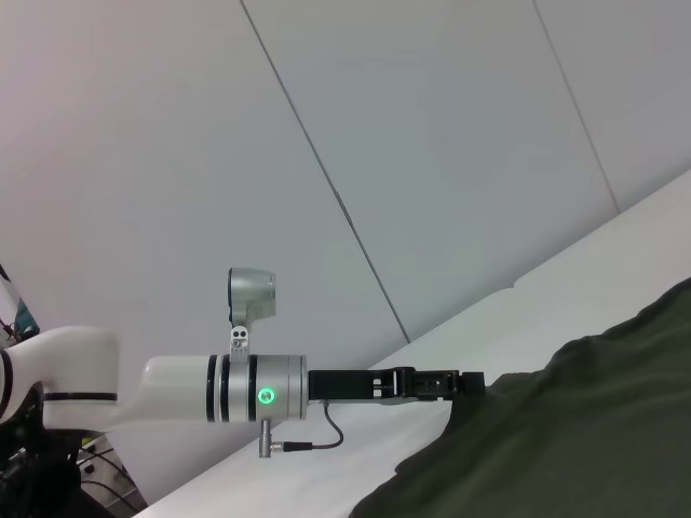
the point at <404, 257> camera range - 903 mm
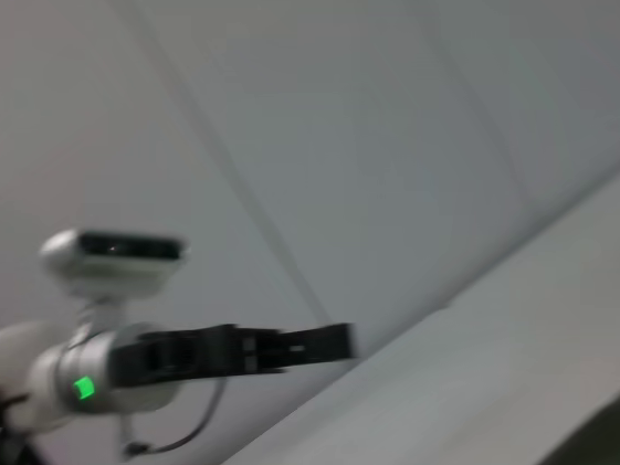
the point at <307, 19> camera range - 925 mm
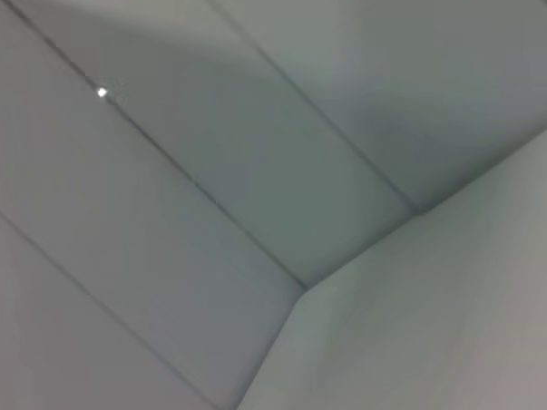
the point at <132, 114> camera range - 1209 mm
